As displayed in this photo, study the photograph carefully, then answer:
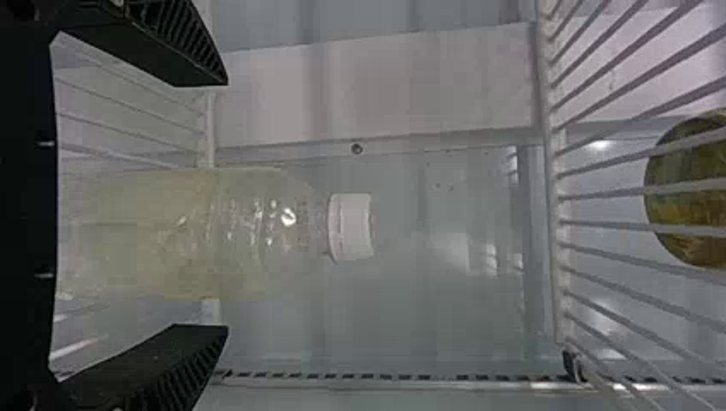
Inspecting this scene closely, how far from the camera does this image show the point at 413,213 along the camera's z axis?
32.2 cm

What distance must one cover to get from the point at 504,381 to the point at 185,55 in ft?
0.890

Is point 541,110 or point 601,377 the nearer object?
point 601,377

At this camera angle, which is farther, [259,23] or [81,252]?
[259,23]

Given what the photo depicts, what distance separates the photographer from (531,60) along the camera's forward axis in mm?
289

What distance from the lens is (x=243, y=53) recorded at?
1.052 ft

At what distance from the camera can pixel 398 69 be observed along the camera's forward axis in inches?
11.95

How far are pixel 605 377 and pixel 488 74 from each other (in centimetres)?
23.7

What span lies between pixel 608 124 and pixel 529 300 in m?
0.152

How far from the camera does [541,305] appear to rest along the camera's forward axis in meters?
0.306

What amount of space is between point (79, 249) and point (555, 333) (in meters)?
0.297

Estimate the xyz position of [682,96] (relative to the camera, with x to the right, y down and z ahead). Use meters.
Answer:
(0.123, -0.042, 0.145)

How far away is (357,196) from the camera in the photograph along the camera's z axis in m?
0.165

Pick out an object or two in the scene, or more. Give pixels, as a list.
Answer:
- white-capped clear plastic bottle (257, 232)

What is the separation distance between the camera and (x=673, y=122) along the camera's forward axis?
0.901 ft

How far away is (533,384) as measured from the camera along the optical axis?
0.833ft

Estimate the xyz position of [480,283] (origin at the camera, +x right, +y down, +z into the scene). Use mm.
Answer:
(94, 67, 314)

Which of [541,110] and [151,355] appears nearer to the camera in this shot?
[151,355]
